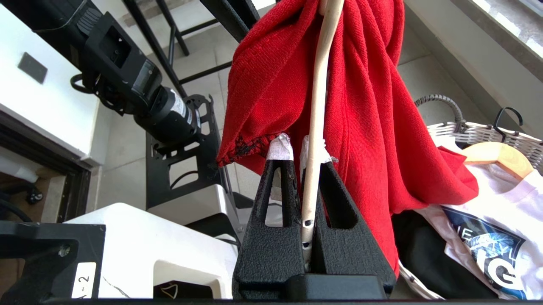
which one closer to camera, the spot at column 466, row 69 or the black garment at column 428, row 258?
The black garment at column 428, row 258.

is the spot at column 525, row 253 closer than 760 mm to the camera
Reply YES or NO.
YES.

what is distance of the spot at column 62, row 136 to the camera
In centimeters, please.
112.5 cm.

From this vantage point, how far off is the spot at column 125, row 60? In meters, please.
0.381 m.

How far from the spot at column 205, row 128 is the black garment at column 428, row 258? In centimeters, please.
47.2 cm.

